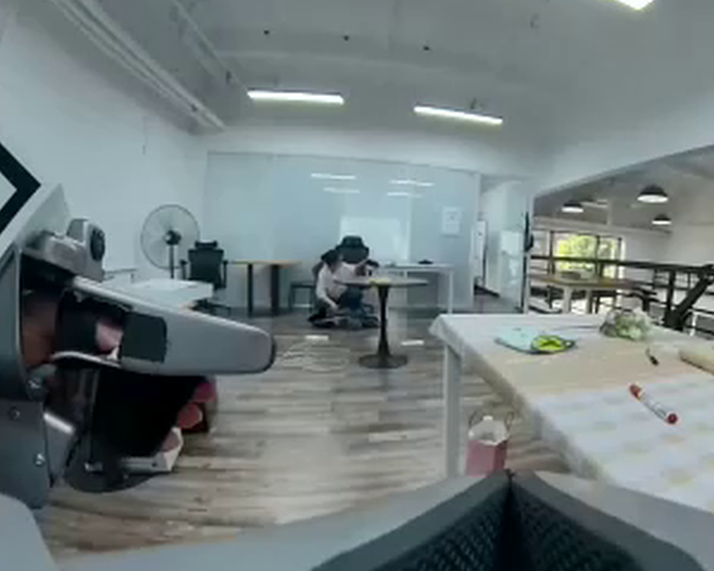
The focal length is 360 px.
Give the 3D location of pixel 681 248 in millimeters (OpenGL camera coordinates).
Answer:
(5049, 664, -4118)

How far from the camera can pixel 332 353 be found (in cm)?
373.5

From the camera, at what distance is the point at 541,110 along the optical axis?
5.201m

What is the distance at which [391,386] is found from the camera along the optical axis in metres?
2.831

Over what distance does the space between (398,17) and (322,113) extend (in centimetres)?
220.5

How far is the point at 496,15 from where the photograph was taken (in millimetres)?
3391

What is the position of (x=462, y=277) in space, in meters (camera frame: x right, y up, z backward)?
(1.655, 0.137, -5.609)

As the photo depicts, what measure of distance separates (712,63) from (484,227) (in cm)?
423.3

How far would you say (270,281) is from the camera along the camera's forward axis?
591.7 centimetres

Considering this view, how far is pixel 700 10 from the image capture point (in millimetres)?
1898

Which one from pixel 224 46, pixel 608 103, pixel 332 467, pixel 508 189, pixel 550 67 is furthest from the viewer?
pixel 508 189

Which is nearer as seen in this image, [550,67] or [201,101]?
[550,67]

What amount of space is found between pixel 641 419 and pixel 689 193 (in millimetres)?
6290

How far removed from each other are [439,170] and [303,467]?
5.015 meters

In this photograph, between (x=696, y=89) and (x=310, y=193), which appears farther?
(x=310, y=193)

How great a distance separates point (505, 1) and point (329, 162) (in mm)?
3496

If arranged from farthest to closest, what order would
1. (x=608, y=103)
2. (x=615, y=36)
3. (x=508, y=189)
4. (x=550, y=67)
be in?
1. (x=508, y=189)
2. (x=550, y=67)
3. (x=608, y=103)
4. (x=615, y=36)

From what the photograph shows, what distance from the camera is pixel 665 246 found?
4.341m

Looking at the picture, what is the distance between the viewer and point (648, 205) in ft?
14.994

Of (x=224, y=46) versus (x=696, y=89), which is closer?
(x=696, y=89)

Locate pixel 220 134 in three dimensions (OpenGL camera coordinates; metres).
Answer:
(-2.373, 2.429, -6.097)

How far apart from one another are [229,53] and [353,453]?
5.693 m

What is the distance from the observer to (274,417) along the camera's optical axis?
7.780 ft
